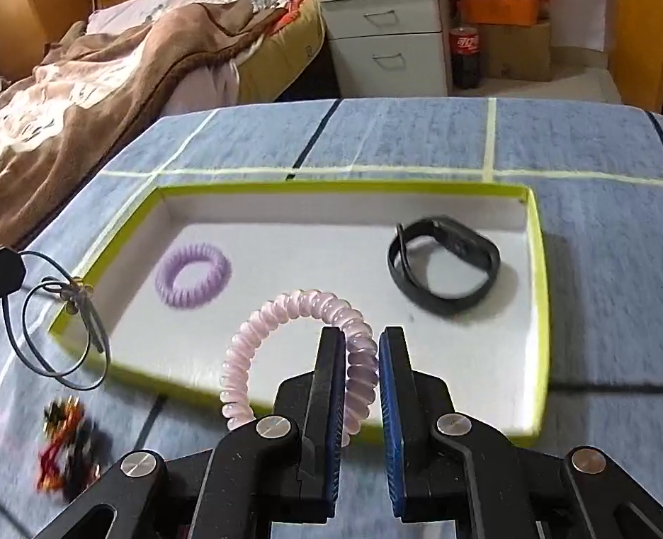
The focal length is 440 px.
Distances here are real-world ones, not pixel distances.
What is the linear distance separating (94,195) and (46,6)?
211.0 centimetres

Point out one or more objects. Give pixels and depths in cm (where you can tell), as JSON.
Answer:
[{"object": "purple coil tie", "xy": [193, 275]}, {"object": "yellow-green tray", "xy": [540, 267], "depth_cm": 19.6}, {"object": "black wristband", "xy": [443, 263], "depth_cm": 24.7}, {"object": "pink coil tie", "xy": [290, 324]}, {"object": "bed", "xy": [78, 111], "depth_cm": 76.8}, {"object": "thin dark cord necklace", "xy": [60, 324]}]

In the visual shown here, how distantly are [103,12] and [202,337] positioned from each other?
2.21 metres

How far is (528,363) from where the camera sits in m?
0.19

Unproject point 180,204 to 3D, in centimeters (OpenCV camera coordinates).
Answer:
(-11.9, -5.0, 32.8)

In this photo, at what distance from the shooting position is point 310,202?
28.8 cm

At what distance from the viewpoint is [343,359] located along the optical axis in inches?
4.17

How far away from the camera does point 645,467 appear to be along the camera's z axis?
0.14 metres

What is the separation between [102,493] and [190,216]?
0.29 meters

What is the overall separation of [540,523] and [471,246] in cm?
18.6

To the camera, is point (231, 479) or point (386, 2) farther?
point (386, 2)

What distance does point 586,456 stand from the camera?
0.07m

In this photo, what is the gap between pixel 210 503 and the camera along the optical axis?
6.1 cm

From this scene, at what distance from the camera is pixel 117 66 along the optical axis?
1.12 metres

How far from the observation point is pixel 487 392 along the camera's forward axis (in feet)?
0.62

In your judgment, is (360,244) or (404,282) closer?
(404,282)

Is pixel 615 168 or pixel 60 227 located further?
pixel 60 227

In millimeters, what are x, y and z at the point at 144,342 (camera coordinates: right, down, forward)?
(-119, 48, 256)
